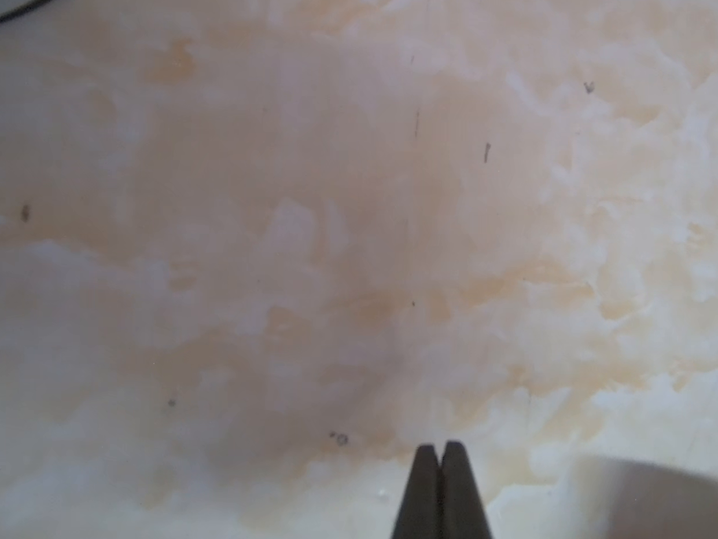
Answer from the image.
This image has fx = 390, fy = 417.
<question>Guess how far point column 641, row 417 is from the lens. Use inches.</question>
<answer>About 4.8 inches from the camera.</answer>
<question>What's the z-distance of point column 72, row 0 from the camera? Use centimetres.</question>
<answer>12.2 centimetres or so.</answer>
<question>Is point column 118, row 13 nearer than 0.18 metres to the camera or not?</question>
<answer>yes</answer>
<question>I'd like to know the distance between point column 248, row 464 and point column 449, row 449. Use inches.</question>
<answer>Straight line: 2.3 inches.</answer>
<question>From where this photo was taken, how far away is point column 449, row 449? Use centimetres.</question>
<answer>About 9.1 centimetres.</answer>
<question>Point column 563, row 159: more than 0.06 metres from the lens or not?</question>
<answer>yes</answer>
